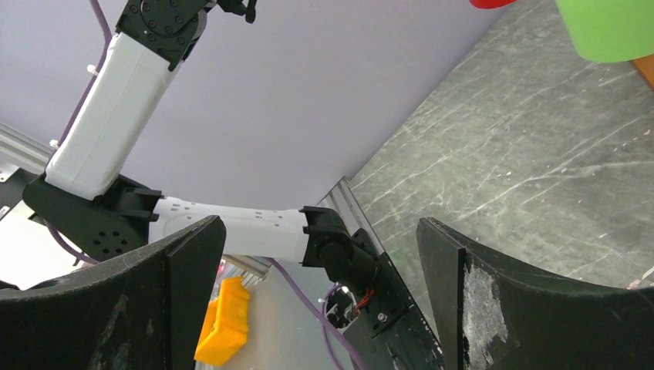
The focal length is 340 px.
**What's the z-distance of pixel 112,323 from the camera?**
0.074 m

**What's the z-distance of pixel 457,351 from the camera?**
0.103 m

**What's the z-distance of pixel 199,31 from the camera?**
0.323 m

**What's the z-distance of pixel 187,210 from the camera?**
0.413 m

